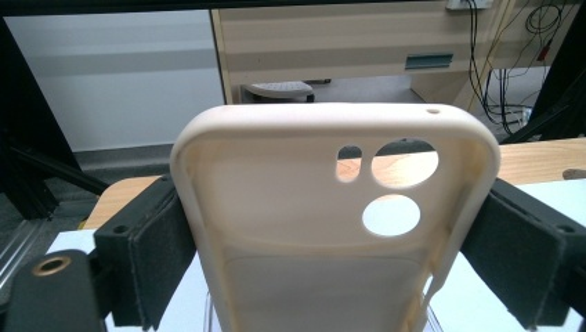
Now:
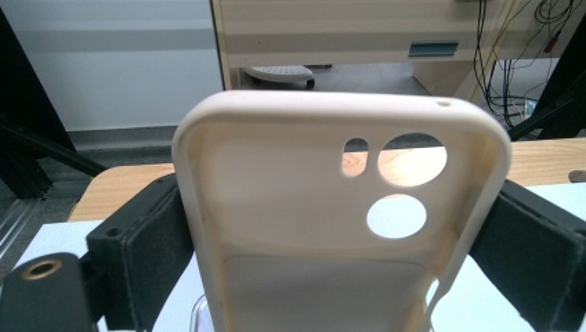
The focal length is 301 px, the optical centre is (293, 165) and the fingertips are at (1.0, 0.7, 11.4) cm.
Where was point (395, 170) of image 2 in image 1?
[394, 174]
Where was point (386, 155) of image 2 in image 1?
[385, 160]
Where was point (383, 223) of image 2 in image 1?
[378, 222]
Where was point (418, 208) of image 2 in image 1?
[412, 207]
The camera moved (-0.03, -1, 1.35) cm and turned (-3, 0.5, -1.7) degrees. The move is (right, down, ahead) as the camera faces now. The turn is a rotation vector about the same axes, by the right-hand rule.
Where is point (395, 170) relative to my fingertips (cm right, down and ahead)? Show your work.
Same point in image 1: (394, 174)
Lens distortion: small
With the camera's turn undone = (394, 174) rotated by (3, -0.5, 1.7) degrees = (391, 161)
Disparity in y = 161 - 170 = -9 px, too small to triangulate
Depth: about 34.1 cm
Right of the camera = (x - centre x) * depth / focal length = (395 - 293) * 34.1 / 301 = 11.6 cm
Down from the camera = (y - centre y) * depth / focal length = (170 - 165) * 34.1 / 301 = 0.6 cm
Offset = (right, down, depth) - fingertips = (11.6, 0.6, 34.1) - (1.0, 0.7, 11.4) = (10.6, -0.1, 22.7) cm
Would closing now pinch that exact spot? no
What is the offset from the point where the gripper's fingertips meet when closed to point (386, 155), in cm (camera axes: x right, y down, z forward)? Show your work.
Same point in image 1: (385, 160)
Lens distortion: small
With the camera's turn undone = (385, 160) rotated by (3, -0.5, 1.7) degrees = (383, 147)
Disparity in y = 147 - 155 = -8 px, too small to triangulate
Depth: about 36.2 cm
Right of the camera = (x - centre x) * depth / focal length = (386 - 293) * 36.2 / 301 = 11.2 cm
Down from the camera = (y - centre y) * depth / focal length = (155 - 165) * 36.2 / 301 = -1.2 cm
Offset = (right, down, depth) - fingertips = (11.2, -1.2, 36.2) - (1.0, 0.7, 11.4) = (10.2, -1.9, 24.8) cm
Would closing now pinch that exact spot? no
